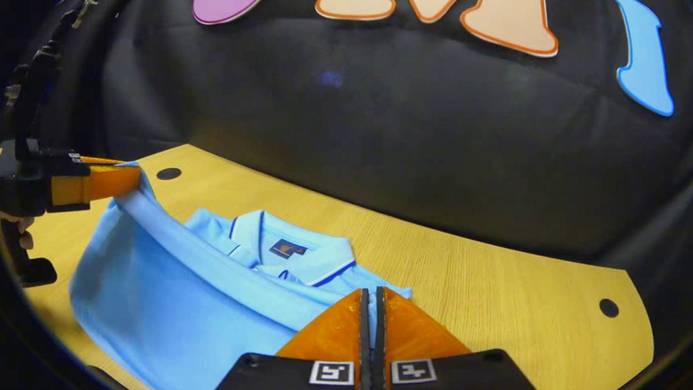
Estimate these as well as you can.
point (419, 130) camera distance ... 13.9 inches.
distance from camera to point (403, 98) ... 13.2 inches.
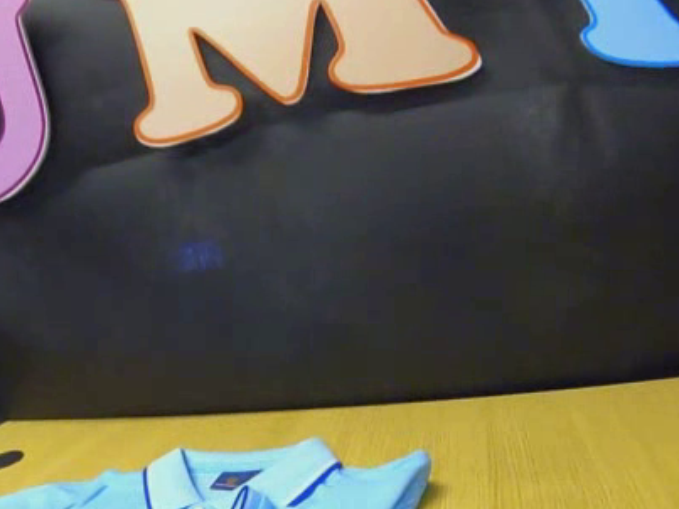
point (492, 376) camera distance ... 21.5 inches.
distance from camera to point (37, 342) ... 23.6 inches.
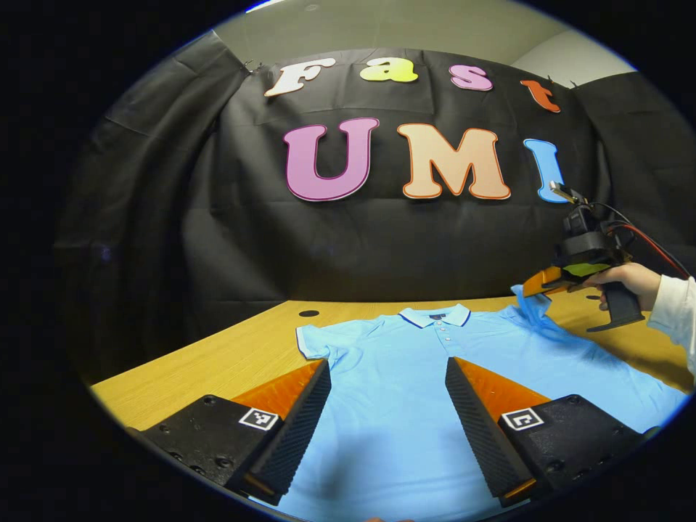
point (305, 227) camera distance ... 26.8 inches.
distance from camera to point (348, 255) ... 26.3 inches.
